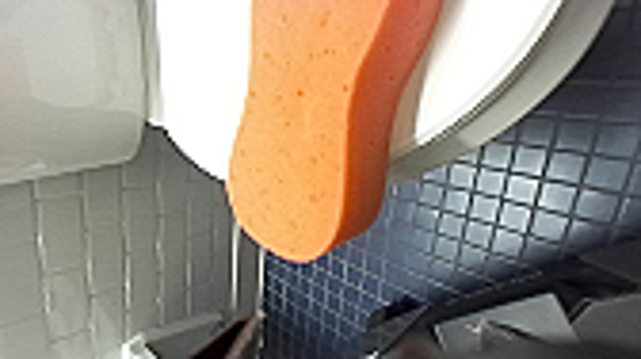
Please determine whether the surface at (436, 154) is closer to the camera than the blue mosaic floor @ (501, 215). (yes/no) yes
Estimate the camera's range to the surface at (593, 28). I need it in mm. 207
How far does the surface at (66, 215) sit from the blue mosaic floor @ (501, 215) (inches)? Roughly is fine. 33
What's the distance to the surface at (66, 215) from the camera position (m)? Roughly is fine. 0.67
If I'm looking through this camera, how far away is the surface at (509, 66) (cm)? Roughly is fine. 19
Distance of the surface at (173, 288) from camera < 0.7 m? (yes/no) no
